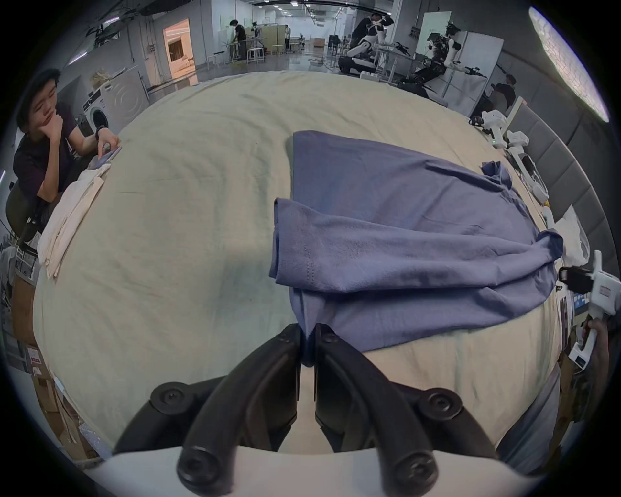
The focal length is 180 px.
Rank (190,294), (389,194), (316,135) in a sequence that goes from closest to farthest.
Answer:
1. (190,294)
2. (389,194)
3. (316,135)

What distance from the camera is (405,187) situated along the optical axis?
217 millimetres

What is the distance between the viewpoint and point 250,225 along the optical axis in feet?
0.57

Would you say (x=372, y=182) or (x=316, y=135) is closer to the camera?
(x=372, y=182)

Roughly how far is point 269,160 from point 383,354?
25.3cm

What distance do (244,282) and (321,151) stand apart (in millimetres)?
197

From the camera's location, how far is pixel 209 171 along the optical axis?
0.21 metres

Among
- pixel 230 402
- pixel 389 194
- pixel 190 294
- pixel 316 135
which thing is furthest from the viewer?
pixel 316 135

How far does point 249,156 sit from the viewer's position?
22.2 cm

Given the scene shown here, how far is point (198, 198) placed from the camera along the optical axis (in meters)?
0.19

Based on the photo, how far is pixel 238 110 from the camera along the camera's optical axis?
30.0 centimetres

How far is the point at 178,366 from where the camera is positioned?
0.360ft

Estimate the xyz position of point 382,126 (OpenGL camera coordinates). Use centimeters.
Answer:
(14.4, 25.0, -30.0)

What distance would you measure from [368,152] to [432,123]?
0.37 metres

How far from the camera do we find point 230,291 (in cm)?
14.5

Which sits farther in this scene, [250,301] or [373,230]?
[373,230]

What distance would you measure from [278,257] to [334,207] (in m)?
0.09

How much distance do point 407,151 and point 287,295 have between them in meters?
0.29

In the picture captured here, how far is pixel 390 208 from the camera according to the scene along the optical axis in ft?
0.65

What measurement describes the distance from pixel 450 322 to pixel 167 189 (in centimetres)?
38.0

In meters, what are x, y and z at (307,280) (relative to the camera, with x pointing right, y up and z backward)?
(-0.003, -0.022, -0.128)

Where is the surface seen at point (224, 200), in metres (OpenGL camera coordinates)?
(-0.097, 0.055, -0.187)

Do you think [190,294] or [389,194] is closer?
[190,294]
